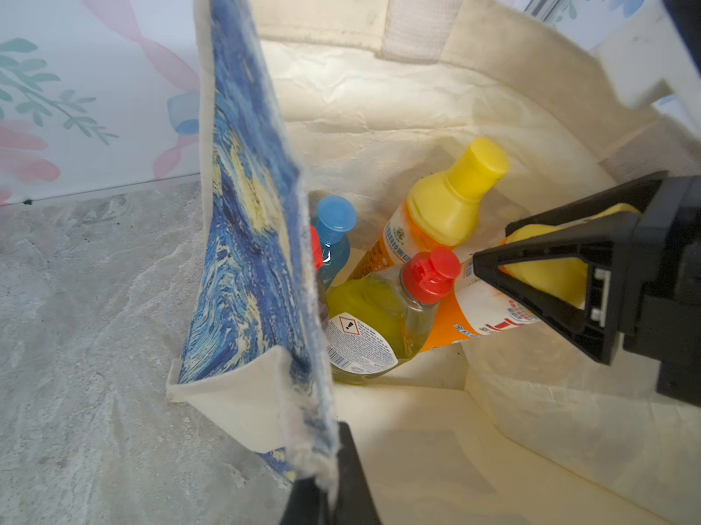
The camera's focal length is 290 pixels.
jaw tip to the green bottle at 371,303 distance (centimetres)	13
